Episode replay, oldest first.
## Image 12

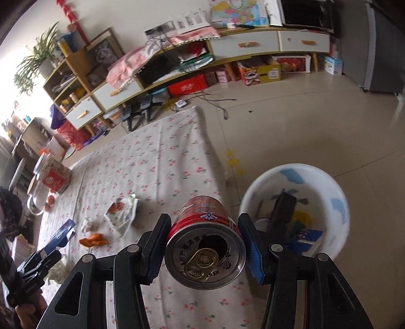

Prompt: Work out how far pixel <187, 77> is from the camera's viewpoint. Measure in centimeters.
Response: 106.7 cm

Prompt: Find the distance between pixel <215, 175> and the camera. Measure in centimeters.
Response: 28.5 cm

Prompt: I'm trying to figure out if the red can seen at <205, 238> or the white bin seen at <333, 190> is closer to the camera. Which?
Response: the red can

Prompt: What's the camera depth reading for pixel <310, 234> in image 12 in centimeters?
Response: 24.2 cm

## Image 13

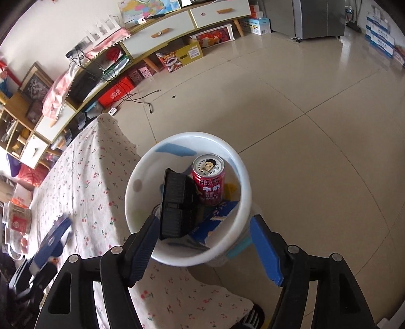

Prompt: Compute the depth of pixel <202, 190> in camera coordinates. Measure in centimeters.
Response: 25.2 cm

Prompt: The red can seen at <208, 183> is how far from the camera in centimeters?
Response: 23.8 cm

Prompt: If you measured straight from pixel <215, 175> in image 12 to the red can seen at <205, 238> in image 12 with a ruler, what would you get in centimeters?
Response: 20.2 cm

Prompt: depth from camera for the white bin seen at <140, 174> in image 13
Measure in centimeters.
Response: 25.2 cm

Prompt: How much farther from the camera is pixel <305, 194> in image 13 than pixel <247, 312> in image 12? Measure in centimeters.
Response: 28.2 cm

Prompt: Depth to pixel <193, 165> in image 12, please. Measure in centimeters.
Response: 31.0 cm

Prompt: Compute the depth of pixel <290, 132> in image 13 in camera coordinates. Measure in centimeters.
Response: 52.5 cm

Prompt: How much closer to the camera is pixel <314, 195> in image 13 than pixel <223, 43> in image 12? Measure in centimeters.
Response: 41.3 cm

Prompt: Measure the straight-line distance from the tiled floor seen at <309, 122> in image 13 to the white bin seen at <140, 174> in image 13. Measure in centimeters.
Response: 60.9 cm

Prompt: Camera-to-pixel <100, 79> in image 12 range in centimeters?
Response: 97.1 cm

